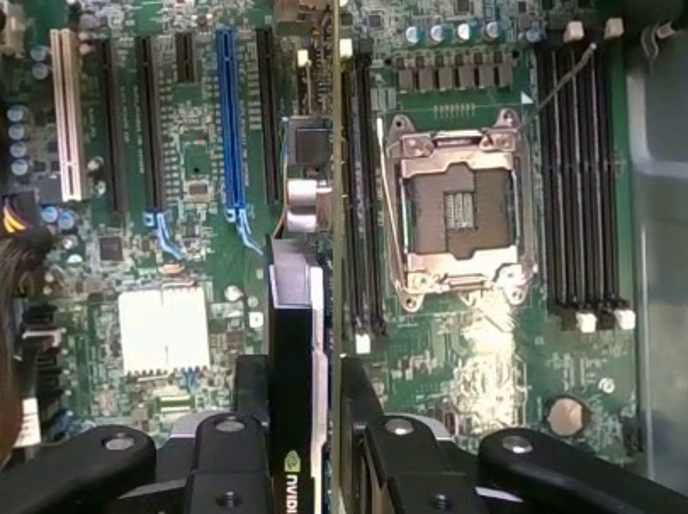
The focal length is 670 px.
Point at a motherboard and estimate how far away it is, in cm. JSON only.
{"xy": [146, 160], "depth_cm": 34.5}
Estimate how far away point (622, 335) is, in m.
0.35
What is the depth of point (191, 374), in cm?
35.2
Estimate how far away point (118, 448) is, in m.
0.10
